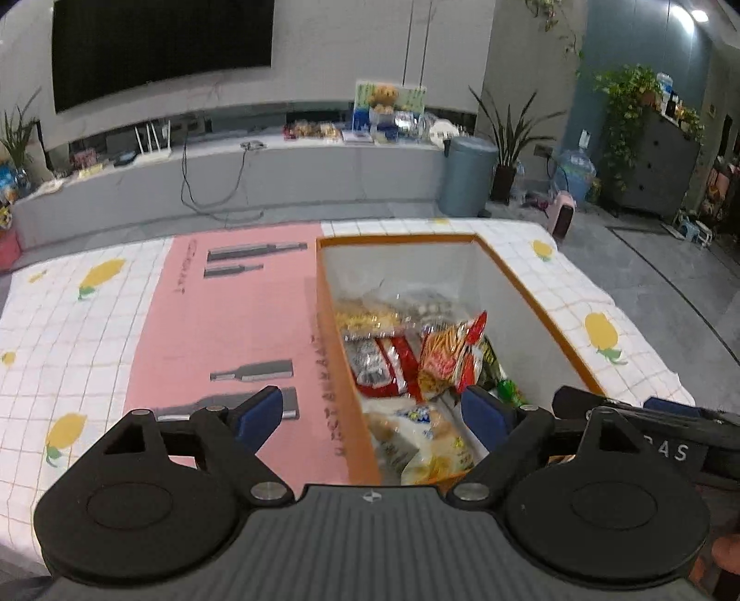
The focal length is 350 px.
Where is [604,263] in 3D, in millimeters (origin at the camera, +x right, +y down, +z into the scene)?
(1214, -245, 1508)

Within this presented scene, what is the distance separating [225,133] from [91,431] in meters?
1.65

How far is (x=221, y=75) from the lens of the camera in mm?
1249

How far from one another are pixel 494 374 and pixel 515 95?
78.76 inches

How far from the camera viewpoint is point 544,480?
0.06 metres

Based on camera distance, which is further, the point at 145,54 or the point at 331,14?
the point at 331,14

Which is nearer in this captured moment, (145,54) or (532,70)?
(145,54)

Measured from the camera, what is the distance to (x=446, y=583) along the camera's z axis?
1.63 inches

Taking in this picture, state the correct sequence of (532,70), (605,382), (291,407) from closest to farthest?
(291,407) < (605,382) < (532,70)

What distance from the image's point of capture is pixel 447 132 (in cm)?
154.4

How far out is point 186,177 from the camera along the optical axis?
132.1cm

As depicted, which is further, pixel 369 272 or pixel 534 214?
pixel 534 214

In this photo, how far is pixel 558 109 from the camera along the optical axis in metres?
1.74

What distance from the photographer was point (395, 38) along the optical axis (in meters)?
1.33

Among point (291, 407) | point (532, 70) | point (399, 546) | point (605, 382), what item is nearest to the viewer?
point (399, 546)

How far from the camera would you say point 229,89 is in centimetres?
131.5

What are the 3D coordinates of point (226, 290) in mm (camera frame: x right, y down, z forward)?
(-210, -29, 469)

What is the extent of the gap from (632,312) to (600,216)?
1193 mm

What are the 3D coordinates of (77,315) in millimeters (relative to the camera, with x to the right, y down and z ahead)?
(-457, 9, 393)

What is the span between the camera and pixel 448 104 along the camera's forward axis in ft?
5.39

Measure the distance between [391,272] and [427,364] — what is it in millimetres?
153

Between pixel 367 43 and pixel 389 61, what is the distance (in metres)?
0.15

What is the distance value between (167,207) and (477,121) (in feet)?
5.68
